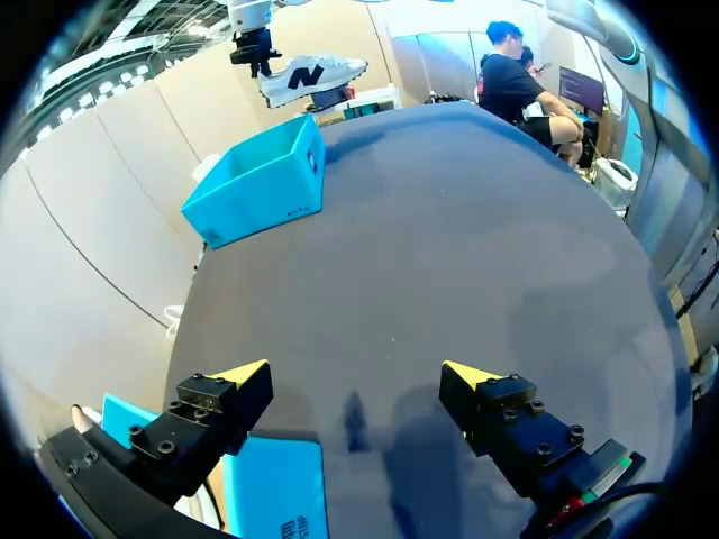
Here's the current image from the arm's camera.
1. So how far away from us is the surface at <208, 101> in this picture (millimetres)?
roughly 1584 millimetres
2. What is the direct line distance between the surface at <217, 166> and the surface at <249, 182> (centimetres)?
roughly 30.5 centimetres
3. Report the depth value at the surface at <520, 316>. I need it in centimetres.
roughly 24.1 centimetres
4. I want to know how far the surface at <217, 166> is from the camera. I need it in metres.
roughly 0.559 metres
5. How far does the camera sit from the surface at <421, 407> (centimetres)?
roughly 21.8 centimetres
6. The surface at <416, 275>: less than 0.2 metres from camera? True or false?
false
